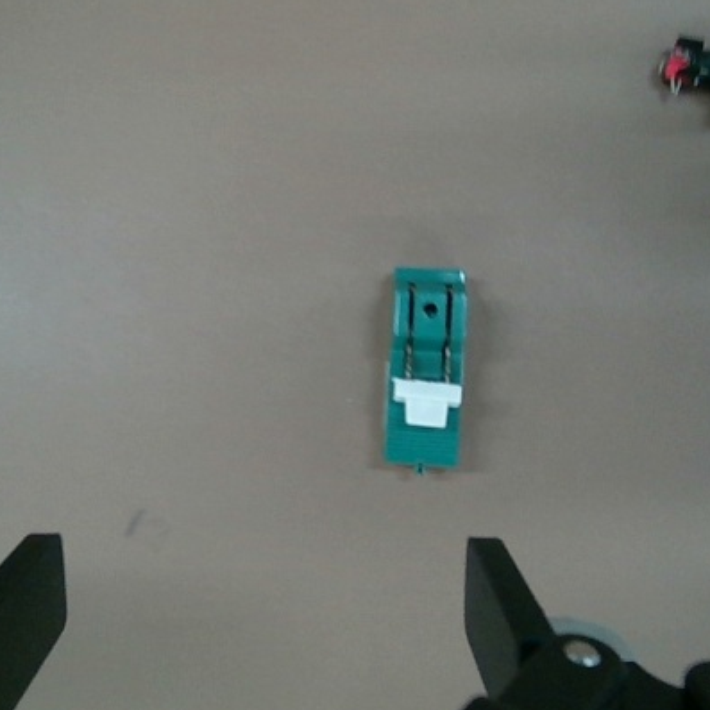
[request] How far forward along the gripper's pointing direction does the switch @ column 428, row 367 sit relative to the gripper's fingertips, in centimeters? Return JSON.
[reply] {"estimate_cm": 24.4}
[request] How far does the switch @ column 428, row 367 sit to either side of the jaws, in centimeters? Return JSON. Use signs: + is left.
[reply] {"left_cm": -8.0}
